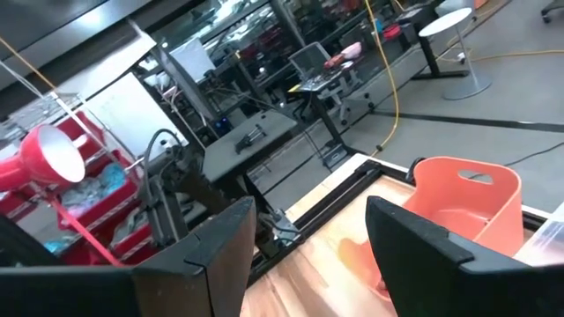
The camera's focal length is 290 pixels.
Operator: Which one is deeper in the image, the spot at [371, 71] or the spot at [91, 203]?
Robot: the spot at [371, 71]
Operator: For this image, determine the depth of the spot at [169, 101].
Robot: 3.14 m
Operator: Can you tell how far the spot at [56, 96] is from the camera?
Robot: 2.25 m
Operator: Which one is more in the foreground, the spot at [116, 122] or the spot at [458, 138]?
Robot: the spot at [458, 138]
Operator: Can you estimate how far the spot at [371, 71] is from the spot at [124, 117]?
Robot: 3.22 m
Operator: More than 1 m between the camera and the spot at [124, 117]? (yes/no)
Robot: yes
Operator: What's the length of the vector from the spot at [56, 96] to the spot at [116, 122]?
Robot: 0.48 m
